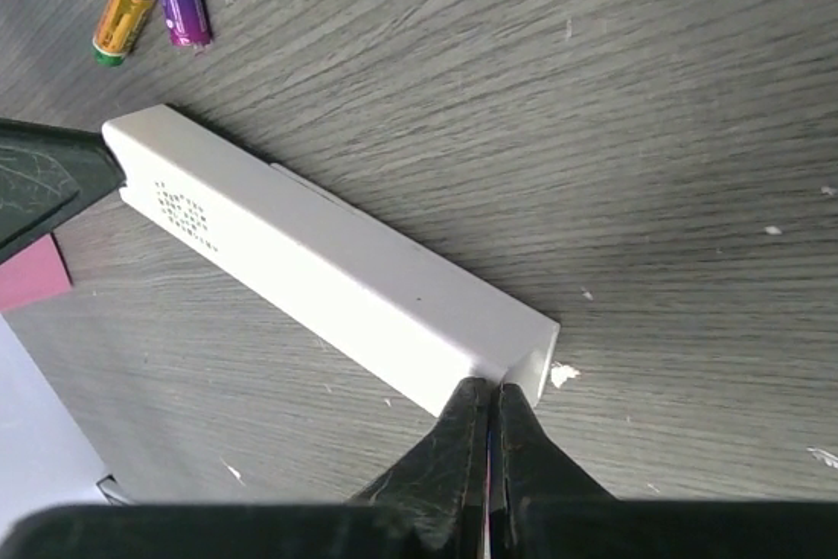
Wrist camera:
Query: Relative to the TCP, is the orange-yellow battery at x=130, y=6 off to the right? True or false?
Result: false
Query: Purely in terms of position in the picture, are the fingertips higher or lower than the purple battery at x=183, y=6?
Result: lower
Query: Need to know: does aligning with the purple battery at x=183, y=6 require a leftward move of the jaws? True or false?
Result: true
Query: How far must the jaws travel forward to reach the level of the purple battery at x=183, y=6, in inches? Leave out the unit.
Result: 3.6
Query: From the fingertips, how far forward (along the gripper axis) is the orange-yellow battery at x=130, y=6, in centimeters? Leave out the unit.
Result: 10.4
